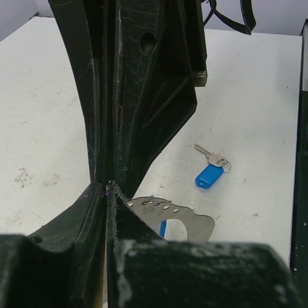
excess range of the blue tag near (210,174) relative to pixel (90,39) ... 24.2 centimetres
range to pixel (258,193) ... 36.7 centimetres
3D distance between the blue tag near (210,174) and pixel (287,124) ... 16.1 centimetres
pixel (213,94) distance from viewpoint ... 50.5 centimetres
